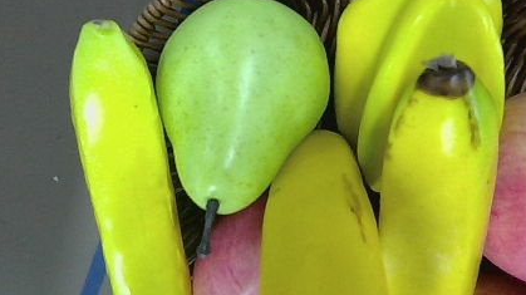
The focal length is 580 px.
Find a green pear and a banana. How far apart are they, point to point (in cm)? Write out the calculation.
Green pear: at (244, 82), depth ≈ 21.6 cm
Banana: at (112, 98), depth ≈ 21.6 cm
Difference in the image plane ≈ 5.0 cm
Depth difference = 21.6 - 21.6 = 0.0 cm
Straight-line distance = sqrt(difference in the image plane^2 + depth difference^2) = sqrt(5.0^2 + 0.0^2) = 5.0 cm
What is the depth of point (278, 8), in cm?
23.1
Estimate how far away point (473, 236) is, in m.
0.188
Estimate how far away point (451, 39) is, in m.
0.194
